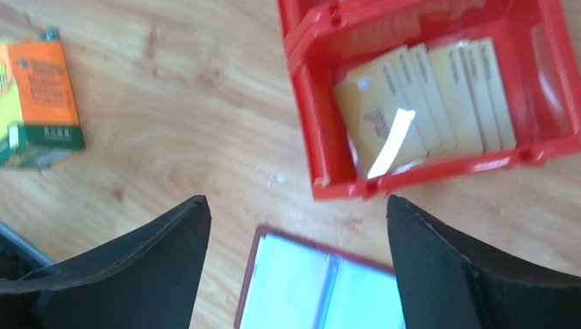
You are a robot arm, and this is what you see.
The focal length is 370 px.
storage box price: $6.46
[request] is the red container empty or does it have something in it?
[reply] it has something in it
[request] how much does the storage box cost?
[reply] $6.46
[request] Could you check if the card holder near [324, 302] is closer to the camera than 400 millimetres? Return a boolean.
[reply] True
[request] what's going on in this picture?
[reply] a gripper with two dark fingers is over a wooden surface with a red container holding beige cards or dividers, a light blue item with a dark red edge, and an orange and green box-like thing.
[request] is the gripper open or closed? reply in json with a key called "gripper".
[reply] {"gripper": "open"}
